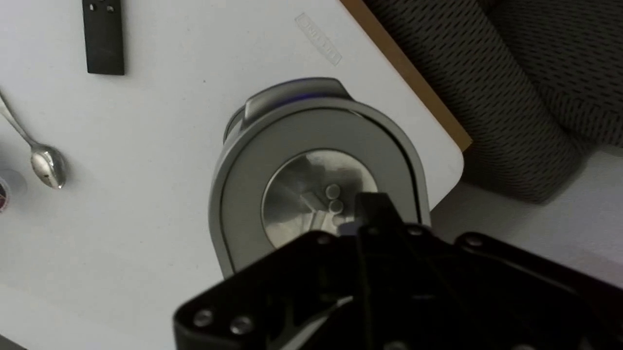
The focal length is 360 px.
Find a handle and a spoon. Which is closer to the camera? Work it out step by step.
Handle: at (269, 98), depth ≈ 17.8 cm
Spoon: at (46, 161), depth ≈ 42.6 cm
Compare the depths: 17.8 < 42.6
Answer: handle
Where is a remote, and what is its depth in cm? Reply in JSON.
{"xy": [102, 64], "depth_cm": 41.0}
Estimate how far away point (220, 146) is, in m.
0.47
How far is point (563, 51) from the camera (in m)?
0.60
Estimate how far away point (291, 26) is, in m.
0.45
